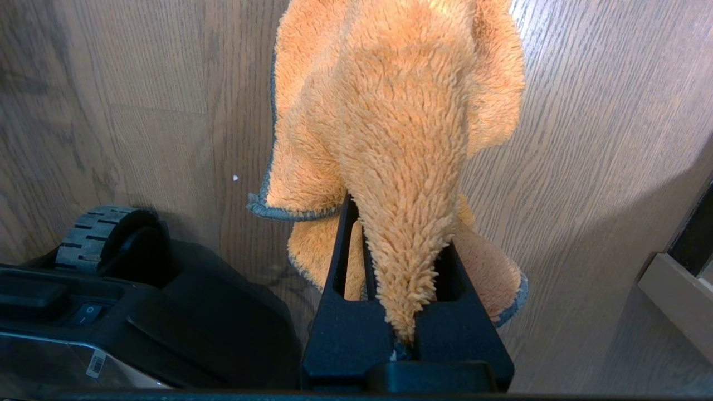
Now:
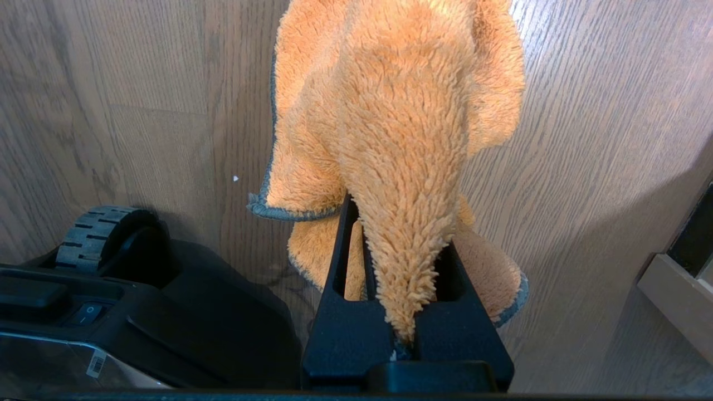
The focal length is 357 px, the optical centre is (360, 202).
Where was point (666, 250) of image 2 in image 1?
[667, 250]
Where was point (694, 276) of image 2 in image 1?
[695, 275]
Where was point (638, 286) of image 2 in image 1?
[639, 285]
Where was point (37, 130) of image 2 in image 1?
[36, 130]
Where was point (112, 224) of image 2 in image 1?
[112, 224]
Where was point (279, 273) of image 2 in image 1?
[279, 273]
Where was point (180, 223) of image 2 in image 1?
[180, 222]
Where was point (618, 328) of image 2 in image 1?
[618, 327]
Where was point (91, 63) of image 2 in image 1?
[90, 63]
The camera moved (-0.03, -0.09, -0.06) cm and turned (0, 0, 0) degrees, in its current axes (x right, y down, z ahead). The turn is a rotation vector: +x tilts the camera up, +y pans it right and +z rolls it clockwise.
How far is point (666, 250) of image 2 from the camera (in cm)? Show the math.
Same point in image 1: (667, 250)
Lens distortion: small
Without the rotation = (667, 250) rotated by (0, 0, 0) degrees = (667, 250)
Shift in x = 667 - 666 = 1 px, too small to triangulate
Depth by eye: about 41.7 cm
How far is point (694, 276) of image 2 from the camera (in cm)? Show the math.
Same point in image 1: (695, 275)
Lens distortion: small
Without the rotation = (695, 275) rotated by (0, 0, 0) degrees = (695, 275)
Shift in x = 695 - 694 = 1 px, too small to triangulate
Depth by eye: about 39.1 cm
